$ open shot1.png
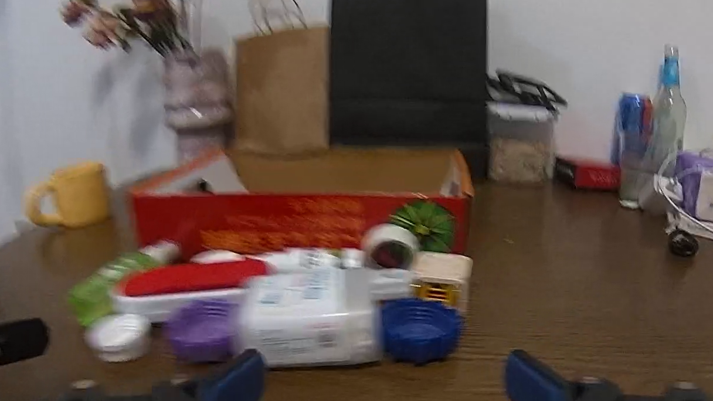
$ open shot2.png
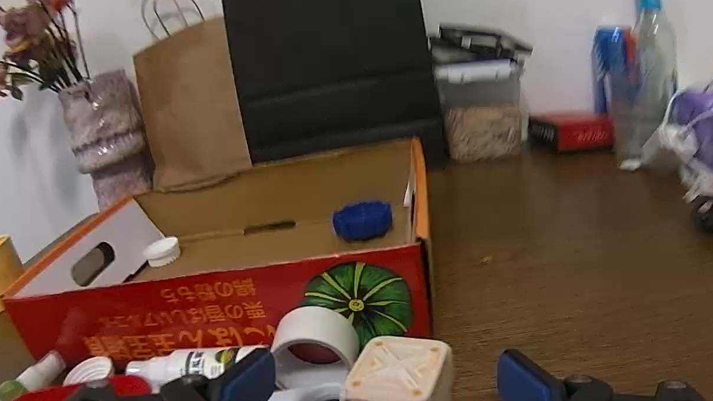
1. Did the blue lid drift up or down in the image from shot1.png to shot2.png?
up
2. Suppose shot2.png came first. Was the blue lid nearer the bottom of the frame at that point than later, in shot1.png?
no
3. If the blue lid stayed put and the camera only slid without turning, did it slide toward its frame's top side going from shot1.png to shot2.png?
no
